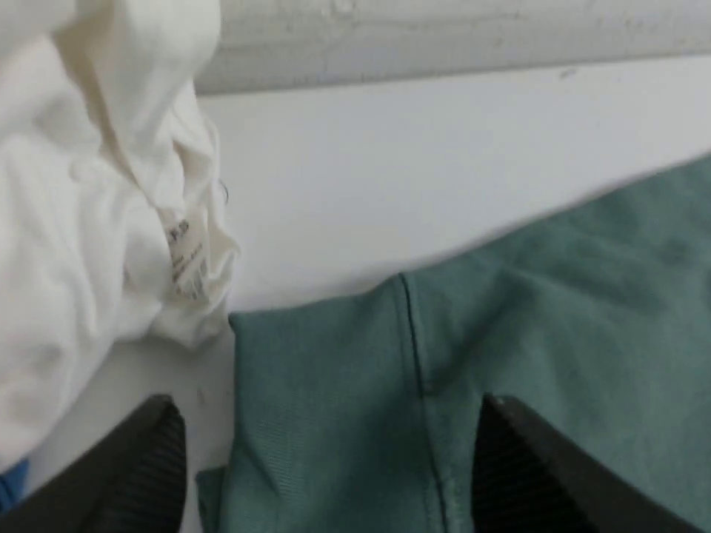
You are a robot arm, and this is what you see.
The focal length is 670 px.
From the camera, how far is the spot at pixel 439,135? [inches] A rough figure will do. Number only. 10
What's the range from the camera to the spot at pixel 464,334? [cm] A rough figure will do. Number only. 21
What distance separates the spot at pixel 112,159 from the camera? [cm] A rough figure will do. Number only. 17
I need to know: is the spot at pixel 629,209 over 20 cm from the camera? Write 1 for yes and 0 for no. 1
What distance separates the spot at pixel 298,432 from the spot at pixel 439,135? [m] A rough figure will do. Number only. 0.12
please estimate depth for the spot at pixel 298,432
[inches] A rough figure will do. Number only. 7
